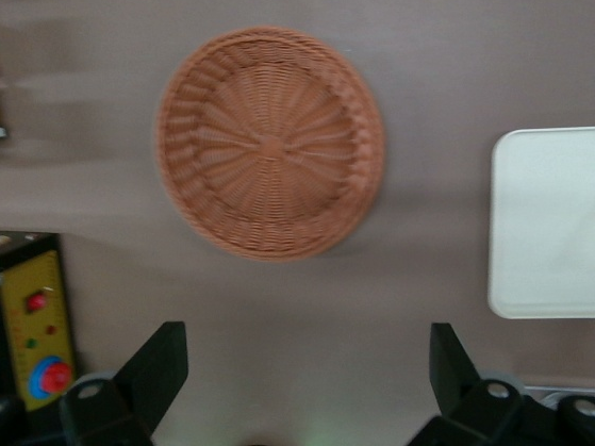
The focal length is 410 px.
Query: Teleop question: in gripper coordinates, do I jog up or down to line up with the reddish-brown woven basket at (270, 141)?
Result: up
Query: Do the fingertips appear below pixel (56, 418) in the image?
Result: no
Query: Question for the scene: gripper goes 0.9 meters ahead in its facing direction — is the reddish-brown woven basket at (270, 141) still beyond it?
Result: no
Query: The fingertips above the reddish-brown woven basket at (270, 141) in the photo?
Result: no
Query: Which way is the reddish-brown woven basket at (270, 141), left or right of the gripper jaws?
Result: left
